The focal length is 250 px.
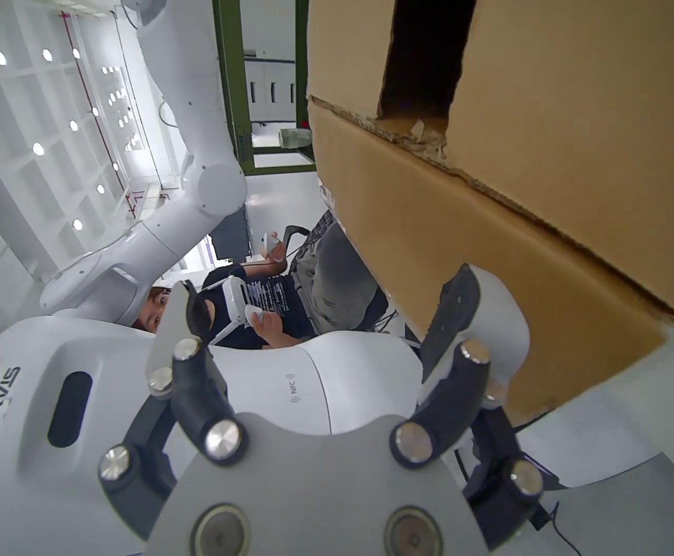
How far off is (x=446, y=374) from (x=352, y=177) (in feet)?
0.587

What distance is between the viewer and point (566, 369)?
9.2 centimetres

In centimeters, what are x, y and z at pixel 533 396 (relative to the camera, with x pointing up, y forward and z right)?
(-6.0, 11.0, 9.8)

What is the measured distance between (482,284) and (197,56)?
481 mm

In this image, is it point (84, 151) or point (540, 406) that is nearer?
point (540, 406)

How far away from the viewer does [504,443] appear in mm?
68

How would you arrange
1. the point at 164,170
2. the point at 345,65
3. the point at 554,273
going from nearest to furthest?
the point at 554,273 < the point at 345,65 < the point at 164,170

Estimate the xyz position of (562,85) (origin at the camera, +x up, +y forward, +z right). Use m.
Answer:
(0.061, 0.074, 0.078)

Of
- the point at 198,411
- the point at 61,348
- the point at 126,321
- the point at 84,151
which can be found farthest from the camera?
the point at 84,151

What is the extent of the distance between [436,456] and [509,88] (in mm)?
127

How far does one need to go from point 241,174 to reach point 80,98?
772.2cm

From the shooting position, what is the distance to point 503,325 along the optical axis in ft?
0.253

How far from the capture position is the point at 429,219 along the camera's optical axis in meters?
0.142

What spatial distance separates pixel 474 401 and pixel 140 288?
1.705 feet

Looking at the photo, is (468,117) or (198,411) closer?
(198,411)

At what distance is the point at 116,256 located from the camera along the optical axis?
1.312ft

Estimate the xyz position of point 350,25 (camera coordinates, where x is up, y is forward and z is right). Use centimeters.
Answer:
(16.7, 16.1, 1.7)

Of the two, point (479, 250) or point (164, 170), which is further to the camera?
point (164, 170)

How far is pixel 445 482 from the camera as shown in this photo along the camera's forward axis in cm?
5.0

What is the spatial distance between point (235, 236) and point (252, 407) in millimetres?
5718

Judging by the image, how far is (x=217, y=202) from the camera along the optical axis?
0.446 meters

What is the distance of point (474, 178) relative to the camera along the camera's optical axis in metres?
0.115

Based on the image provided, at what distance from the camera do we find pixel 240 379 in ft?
1.021
